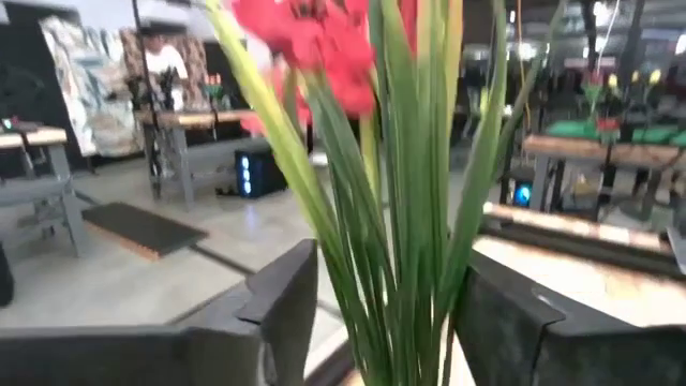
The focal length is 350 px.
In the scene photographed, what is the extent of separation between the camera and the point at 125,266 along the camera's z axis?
7.246 feet

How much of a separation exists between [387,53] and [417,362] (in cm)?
7.8

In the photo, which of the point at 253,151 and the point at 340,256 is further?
the point at 253,151

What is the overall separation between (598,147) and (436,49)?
6.391ft

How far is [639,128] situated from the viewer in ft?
5.233

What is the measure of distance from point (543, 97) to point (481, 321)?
4250 millimetres

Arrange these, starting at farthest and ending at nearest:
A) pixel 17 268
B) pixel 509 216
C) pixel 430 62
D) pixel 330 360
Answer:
pixel 17 268, pixel 509 216, pixel 330 360, pixel 430 62

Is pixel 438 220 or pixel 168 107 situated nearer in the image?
pixel 438 220

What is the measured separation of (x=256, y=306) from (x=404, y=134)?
50 millimetres

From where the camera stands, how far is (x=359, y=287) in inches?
3.56

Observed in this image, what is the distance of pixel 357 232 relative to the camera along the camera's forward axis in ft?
0.290

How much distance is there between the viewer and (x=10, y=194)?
178.6 cm

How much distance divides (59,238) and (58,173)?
95.2 centimetres

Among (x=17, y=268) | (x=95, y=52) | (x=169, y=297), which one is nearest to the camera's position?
(x=169, y=297)

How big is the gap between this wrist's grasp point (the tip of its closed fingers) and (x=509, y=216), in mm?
674

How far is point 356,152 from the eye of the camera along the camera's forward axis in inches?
3.38

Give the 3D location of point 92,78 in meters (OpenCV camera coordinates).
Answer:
(-2.251, -1.041, 3.045)

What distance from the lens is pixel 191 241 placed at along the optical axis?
8.224ft

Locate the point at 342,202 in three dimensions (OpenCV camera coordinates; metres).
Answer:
(-0.001, 0.002, 0.088)

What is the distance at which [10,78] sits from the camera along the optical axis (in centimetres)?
157.9

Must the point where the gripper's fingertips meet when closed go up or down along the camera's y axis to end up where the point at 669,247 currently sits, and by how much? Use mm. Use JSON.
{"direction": "down", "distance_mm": 67}

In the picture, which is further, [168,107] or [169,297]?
[168,107]

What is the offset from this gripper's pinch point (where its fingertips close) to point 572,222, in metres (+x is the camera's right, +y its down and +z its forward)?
(0.443, 0.034, 0.579)

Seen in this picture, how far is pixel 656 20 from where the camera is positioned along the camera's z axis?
318.2 cm

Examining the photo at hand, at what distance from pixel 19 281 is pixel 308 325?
2764 millimetres

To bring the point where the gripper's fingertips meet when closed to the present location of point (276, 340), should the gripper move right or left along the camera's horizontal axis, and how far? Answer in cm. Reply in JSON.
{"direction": "left", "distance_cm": 2.3}

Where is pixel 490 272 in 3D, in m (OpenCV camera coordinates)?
(0.033, 0.018, 0.080)
